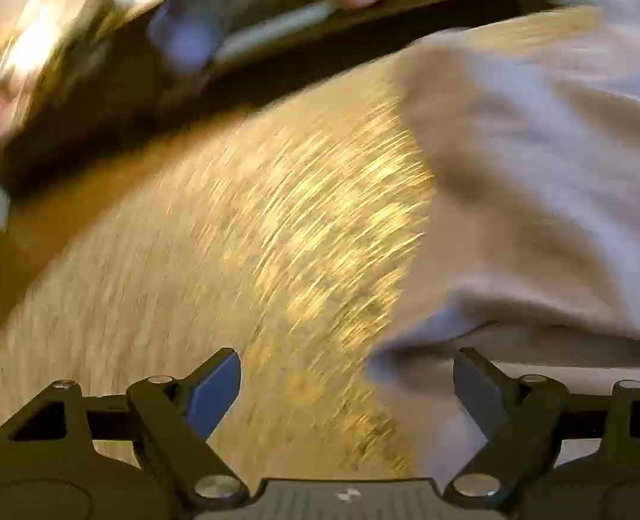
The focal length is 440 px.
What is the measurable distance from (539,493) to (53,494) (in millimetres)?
74

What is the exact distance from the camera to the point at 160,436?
2.94 inches

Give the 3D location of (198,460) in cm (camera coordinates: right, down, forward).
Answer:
(-2.1, 3.4, 6.8)

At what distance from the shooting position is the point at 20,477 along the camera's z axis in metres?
0.054

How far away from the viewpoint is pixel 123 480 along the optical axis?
0.193 ft

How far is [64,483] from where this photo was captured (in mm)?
55

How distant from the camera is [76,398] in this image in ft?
0.275

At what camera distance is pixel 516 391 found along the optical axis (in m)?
0.092

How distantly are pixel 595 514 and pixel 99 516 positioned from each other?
7.1 cm

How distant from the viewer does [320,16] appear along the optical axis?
4.067ft

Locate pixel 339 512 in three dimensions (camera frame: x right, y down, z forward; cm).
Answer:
(0.2, 3.6, 5.6)

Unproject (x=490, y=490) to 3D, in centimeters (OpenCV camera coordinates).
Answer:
(2.5, 3.6, 5.7)

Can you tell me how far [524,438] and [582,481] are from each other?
1.7cm

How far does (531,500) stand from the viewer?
0.052 m

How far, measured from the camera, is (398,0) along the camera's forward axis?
45.94 inches
